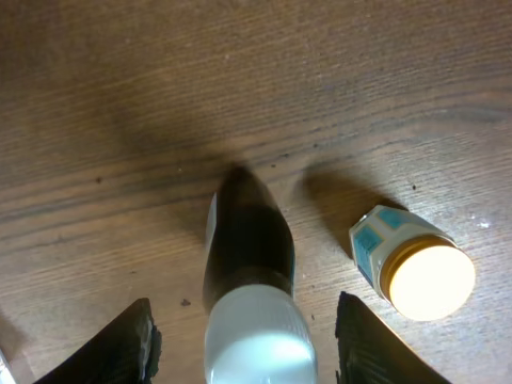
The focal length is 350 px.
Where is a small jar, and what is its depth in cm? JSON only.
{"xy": [413, 265], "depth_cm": 15.0}
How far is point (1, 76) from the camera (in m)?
0.17
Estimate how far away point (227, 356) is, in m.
0.08
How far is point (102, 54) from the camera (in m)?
0.17
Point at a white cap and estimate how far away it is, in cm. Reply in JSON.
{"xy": [259, 346], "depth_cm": 8.3}
